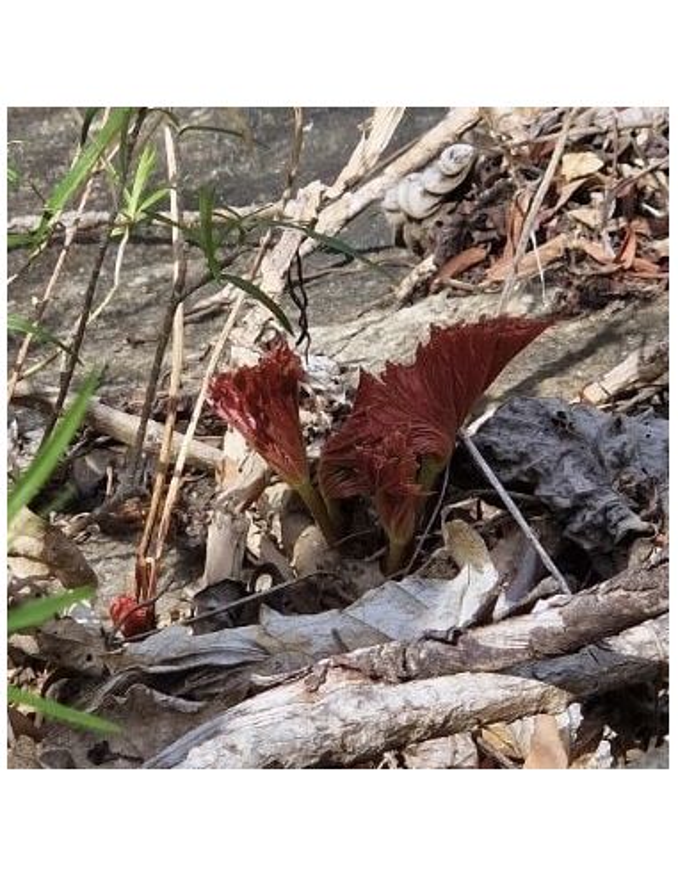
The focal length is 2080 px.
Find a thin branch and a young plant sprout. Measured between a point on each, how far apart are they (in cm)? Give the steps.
Thin branch: pixel (93, 278), depth ≈ 84.0 cm
Young plant sprout: pixel (419, 415), depth ≈ 81.6 cm
Offset across the image ≈ 14.2 cm
Depth offset = 84.0 − 81.6 = 2.4 cm
Straight-line distance = √(offset across the image² + depth offset²) = √(14.2² + 2.4²) = 14.4 cm
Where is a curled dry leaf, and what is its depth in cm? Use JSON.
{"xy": [45, 552], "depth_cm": 80.7}
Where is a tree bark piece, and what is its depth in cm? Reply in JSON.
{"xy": [406, 707], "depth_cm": 77.3}
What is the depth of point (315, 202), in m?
0.954
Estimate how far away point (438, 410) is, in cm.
81.8
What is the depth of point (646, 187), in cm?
105.1
